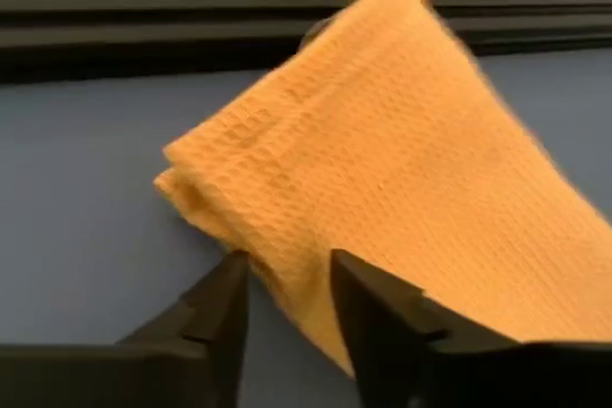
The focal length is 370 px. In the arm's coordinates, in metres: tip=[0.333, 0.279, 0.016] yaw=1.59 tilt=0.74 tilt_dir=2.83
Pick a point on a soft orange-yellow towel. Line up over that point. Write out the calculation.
Soft orange-yellow towel: pixel (370, 158)
Going straight down, the gripper lands at: (285, 272)
Offset right in the picture ≈ 0.032 m
Offset up in the picture ≈ 0.040 m
Picture right, in the arm's axes = (cos(yaw), sin(yaw)) = (cos(1.59), sin(1.59)) = (-0.019, 1.000)
Picture up, in the arm's axes = (-sin(yaw), cos(yaw)) = (-1.000, -0.019)
Move = offset right × picture right + offset up × picture up = 0.032 × (-0.019, 1.000) + 0.040 × (-1.000, -0.019) = (-0.041, 0.031) m
New position = tip + move = (0.333, 0.279) + (-0.041, 0.031) = (0.292, 0.310) m
Distance to move = √((-0.041)² + 0.031²) = 0.051 m
Lined up before moving (within 0.02 m)? 0.051 ≥ 0.02, so no
